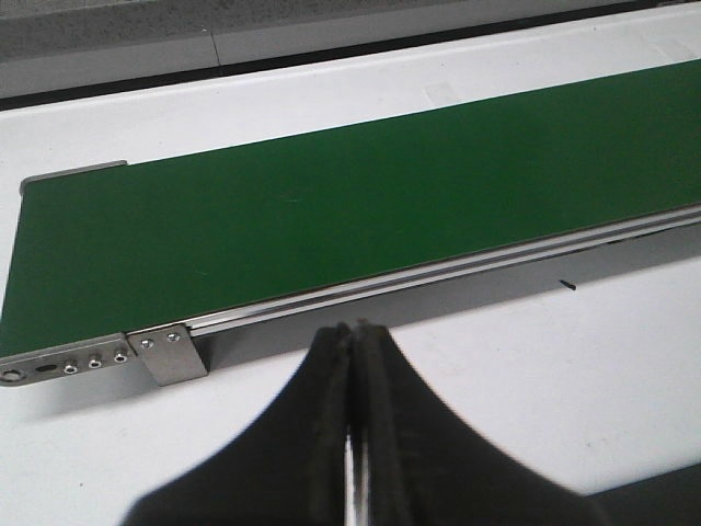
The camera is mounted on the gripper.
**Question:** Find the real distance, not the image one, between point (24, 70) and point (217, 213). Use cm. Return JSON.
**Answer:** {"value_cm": 32.4}

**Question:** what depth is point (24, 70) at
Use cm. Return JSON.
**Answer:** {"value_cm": 54.6}

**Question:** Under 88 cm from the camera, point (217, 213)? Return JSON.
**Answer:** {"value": true}

